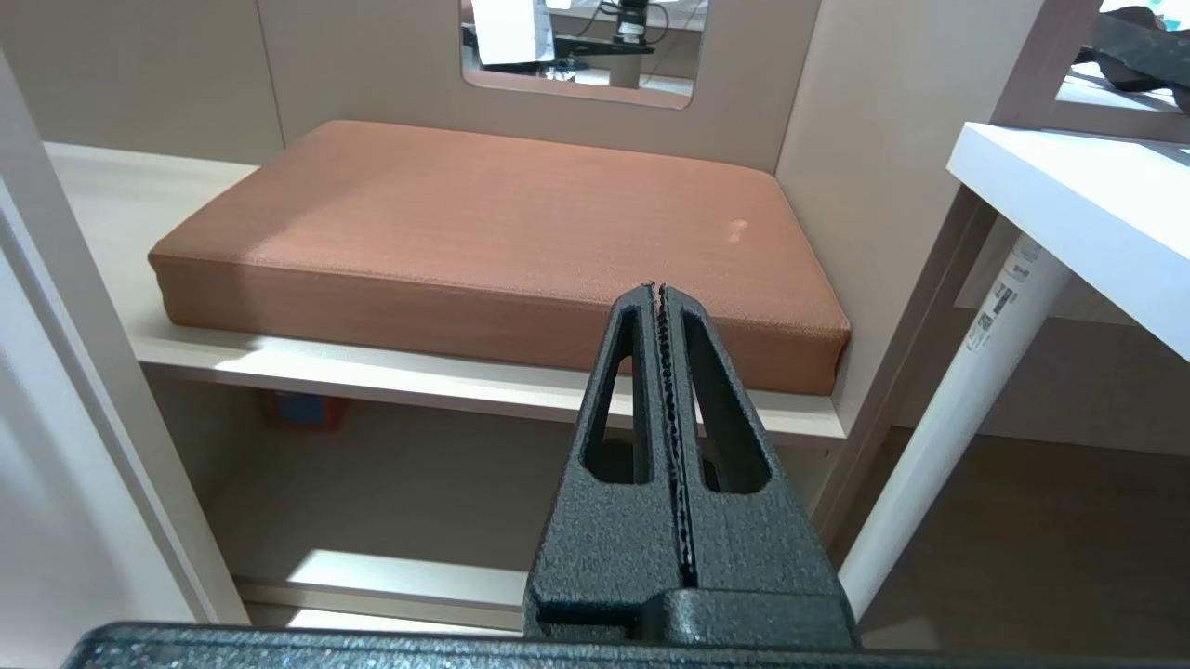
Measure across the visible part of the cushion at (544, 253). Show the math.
Actual size ≈ 65.0 cm
Opposite edges: (193, 214), (830, 286)
Size in pixels = √((830 - 193)² + (286 - 214)²) = 641 px
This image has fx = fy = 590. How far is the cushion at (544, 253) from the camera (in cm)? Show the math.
Depth = focal length × actual size / size in pixels = 590 × 65.0 / 641 = 59.8 cm
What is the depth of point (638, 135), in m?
0.89
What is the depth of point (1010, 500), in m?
1.01
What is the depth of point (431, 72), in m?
0.84
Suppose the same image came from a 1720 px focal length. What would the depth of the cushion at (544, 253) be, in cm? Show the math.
Depth = focal length × actual size / size in pixels = 1720 × 65.0 / 641 = 174.4 cm
